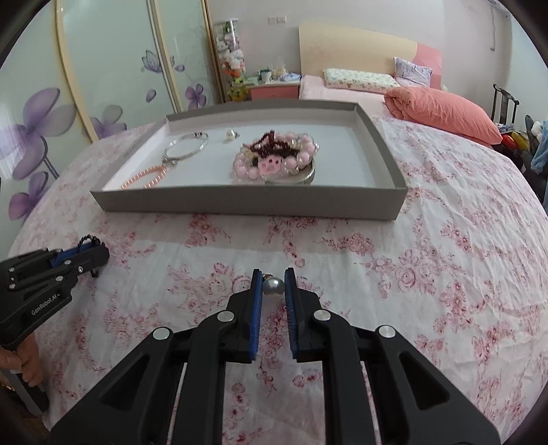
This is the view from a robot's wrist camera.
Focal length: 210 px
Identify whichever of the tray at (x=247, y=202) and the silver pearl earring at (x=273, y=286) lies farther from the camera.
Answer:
The tray is more distant.
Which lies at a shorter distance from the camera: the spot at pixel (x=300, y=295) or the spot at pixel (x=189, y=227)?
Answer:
The nearer one is the spot at pixel (x=300, y=295).
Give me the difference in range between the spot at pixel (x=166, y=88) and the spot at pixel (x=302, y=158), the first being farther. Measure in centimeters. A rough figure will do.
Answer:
The gap is 99 cm.
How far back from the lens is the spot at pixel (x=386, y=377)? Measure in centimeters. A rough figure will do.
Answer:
That's 4 cm.
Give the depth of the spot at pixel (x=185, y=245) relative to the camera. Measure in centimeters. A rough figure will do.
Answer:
Somewhere near 16 cm.
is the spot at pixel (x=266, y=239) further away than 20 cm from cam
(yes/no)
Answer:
No.
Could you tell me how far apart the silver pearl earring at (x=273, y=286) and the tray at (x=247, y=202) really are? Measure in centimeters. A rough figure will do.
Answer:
roughly 7 cm
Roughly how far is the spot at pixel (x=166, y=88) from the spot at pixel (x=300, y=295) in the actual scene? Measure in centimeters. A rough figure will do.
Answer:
Roughly 169 cm in a straight line.
